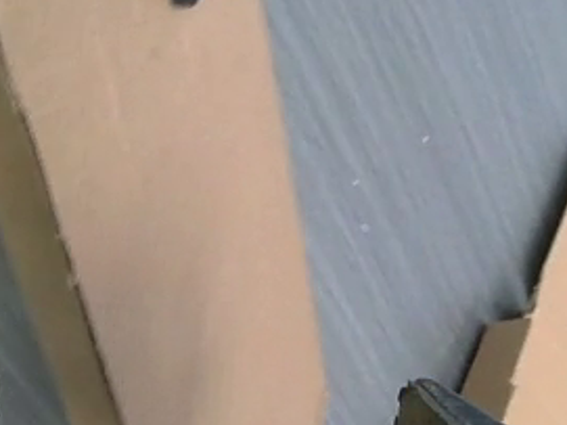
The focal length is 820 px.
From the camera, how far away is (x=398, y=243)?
40.5 cm

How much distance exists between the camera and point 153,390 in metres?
0.16

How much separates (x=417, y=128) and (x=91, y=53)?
11.69 inches

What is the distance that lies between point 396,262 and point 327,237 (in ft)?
0.17

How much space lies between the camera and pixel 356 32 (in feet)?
1.27

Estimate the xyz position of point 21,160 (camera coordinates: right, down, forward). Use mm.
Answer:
(-40, -8, 123)

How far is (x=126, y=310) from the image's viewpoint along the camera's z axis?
150mm

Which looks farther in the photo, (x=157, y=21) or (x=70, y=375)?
(x=157, y=21)

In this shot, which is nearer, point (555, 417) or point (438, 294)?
point (438, 294)

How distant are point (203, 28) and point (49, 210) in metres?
0.09

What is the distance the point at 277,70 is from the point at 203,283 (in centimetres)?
17.7

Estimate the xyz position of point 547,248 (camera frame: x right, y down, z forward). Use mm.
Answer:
(156, 22, 505)

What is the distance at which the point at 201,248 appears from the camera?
190 mm

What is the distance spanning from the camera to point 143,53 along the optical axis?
6.34 inches

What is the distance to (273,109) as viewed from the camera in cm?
26.1

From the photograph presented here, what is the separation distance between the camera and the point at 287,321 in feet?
0.88

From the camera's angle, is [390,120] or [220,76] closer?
[220,76]

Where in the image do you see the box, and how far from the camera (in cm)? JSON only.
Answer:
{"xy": [164, 271], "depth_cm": 16.7}
